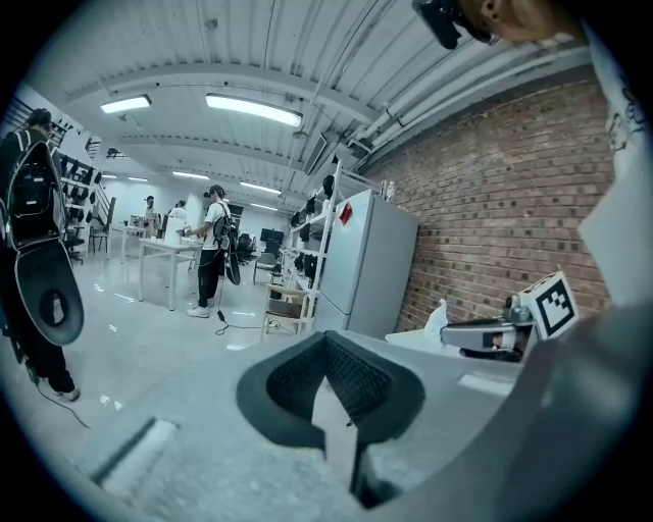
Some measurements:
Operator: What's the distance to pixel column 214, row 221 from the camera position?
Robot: About 1.69m from the camera.
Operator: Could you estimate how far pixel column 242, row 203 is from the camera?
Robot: Maybe 3.82m.
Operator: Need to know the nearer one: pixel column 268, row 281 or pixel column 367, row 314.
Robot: Going with pixel column 367, row 314.
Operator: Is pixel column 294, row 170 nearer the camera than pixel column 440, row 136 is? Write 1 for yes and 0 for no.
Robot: 0
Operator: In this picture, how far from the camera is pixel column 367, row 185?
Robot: About 1.56m.
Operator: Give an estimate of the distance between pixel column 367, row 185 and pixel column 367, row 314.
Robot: 1.32m
